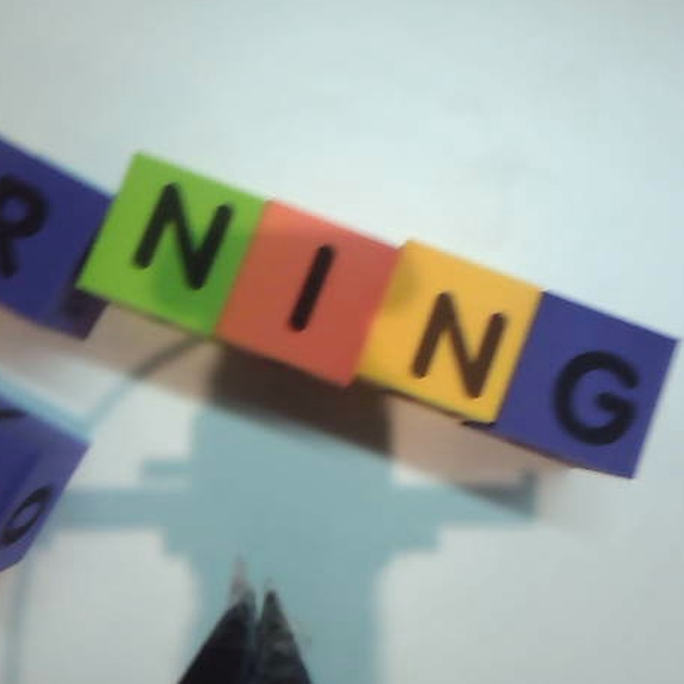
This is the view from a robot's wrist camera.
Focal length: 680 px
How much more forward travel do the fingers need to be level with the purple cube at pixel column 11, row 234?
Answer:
around 15.9 centimeters
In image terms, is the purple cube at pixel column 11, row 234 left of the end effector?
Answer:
yes
